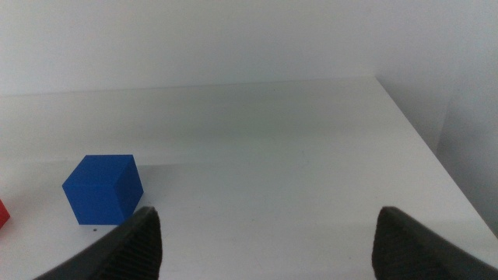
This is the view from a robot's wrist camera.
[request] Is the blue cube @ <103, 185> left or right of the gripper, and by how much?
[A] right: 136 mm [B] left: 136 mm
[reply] B
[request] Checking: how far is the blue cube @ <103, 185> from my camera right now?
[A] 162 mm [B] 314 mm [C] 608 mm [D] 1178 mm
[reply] B
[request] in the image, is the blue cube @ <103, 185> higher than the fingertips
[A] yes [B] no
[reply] A
